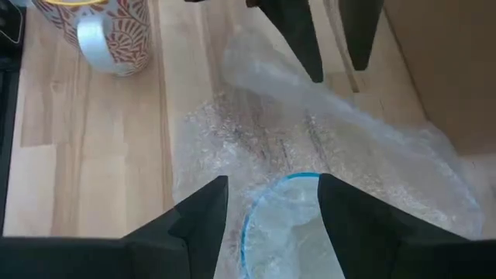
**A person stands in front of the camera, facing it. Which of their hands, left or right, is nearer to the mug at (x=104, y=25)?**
right

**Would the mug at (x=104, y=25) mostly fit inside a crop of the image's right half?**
no

